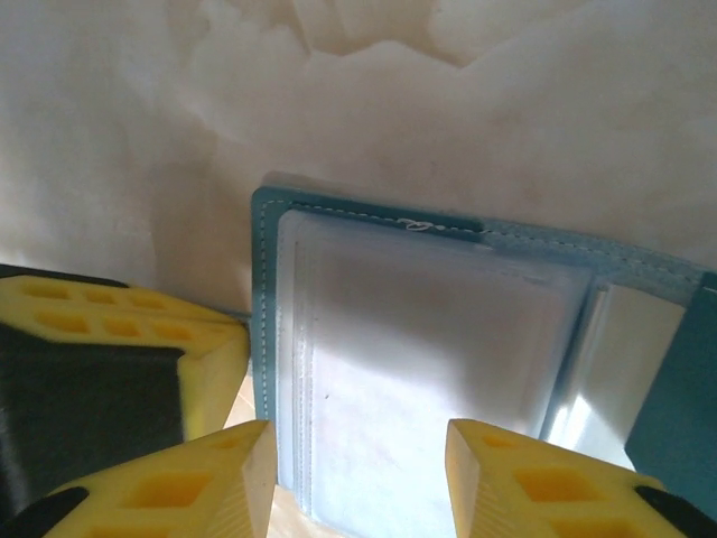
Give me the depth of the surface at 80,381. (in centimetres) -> approx. 8.2 cm
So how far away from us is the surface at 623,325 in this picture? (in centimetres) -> approx. 9.1 cm
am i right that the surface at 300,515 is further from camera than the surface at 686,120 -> yes
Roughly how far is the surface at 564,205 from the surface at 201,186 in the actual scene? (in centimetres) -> approx. 9.3 cm
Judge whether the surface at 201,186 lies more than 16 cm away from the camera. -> no
